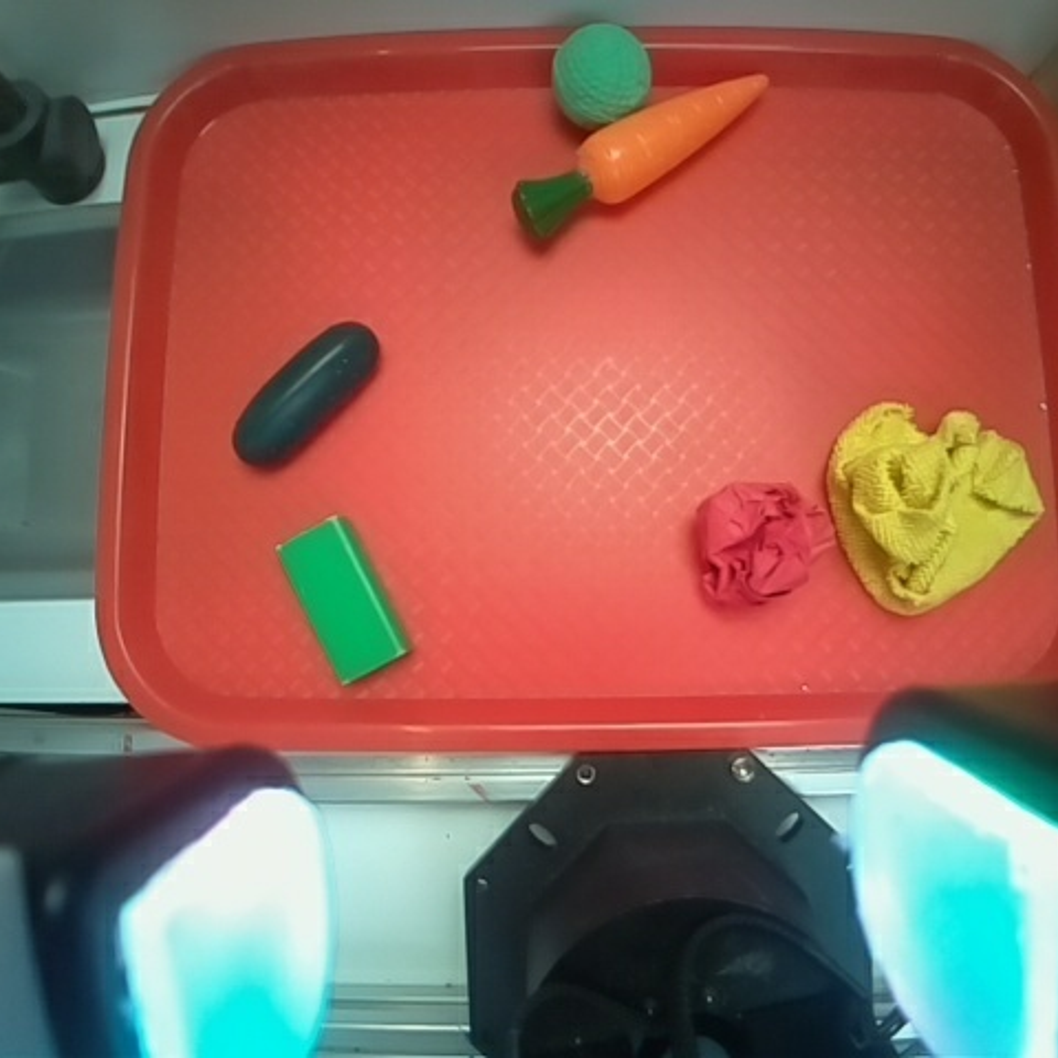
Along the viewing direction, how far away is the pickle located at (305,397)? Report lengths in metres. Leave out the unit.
0.291
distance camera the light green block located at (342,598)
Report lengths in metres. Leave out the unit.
0.290
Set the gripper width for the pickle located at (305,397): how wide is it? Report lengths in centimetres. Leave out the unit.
2.8
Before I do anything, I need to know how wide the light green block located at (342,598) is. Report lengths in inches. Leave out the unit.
1.3
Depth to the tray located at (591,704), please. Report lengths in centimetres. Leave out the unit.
29.0
